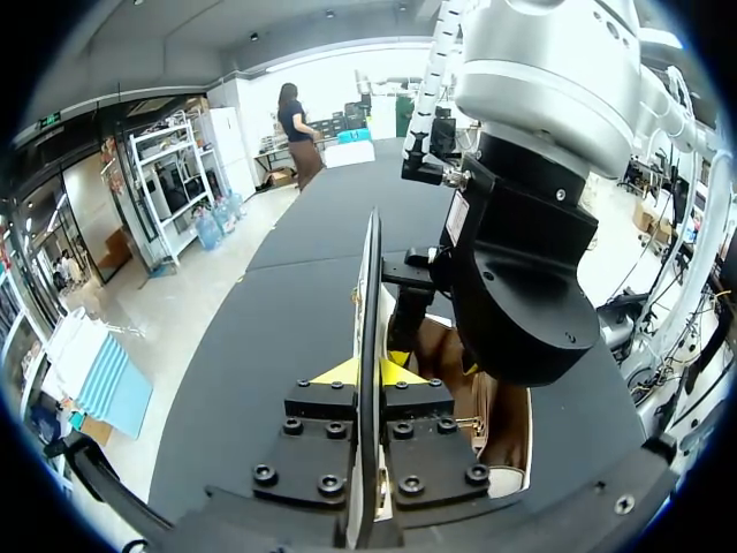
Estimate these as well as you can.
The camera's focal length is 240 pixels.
If you measured straight from the surface at (425, 228) to the surface at (332, 320) with a ruler, what would you get? A rough figure will do. Use a full sentence. Answer: Taking depth into account, the surface at (425, 228) and the surface at (332, 320) are 342mm apart.
Pick the nearer of the surface at (282, 189) and the surface at (218, 248). Use a full sentence. Answer: Of the surface at (282, 189) and the surface at (218, 248), nearest the camera position is the surface at (218, 248).
How far is it from the surface at (271, 415) over to the surface at (218, 248)? A rough figure will do. Use a full sentence. Answer: A straight line from the surface at (271, 415) to the surface at (218, 248) would be 3132mm long.
Find the difference in distance from the camera, the surface at (354, 113) versus the surface at (425, 228). A rough figure will do. Use a full sentence. Answer: From the viewpoint, the surface at (354, 113) is farther than the surface at (425, 228) by approximately 3702mm.
Depth estimate for the surface at (271, 415), please. A rough figure will do. Use a full sentence. Answer: In this image, the depth of the surface at (271, 415) is roughly 256mm.
Find the distance between the surface at (508, 216) and the camera. A rough figure will do. Use a full sentence. Answer: From the lens, the surface at (508, 216) is about 103mm away.
How far are the surface at (354, 113) and the surface at (282, 189) from each other? A rough figure will do. Use a full sentence. Answer: Taking depth into account, the surface at (354, 113) and the surface at (282, 189) are 2193mm apart.
Report the depth value at the surface at (332, 320). A rough figure will do. Use a full sentence. Answer: The image puts the surface at (332, 320) at a depth of 384mm.
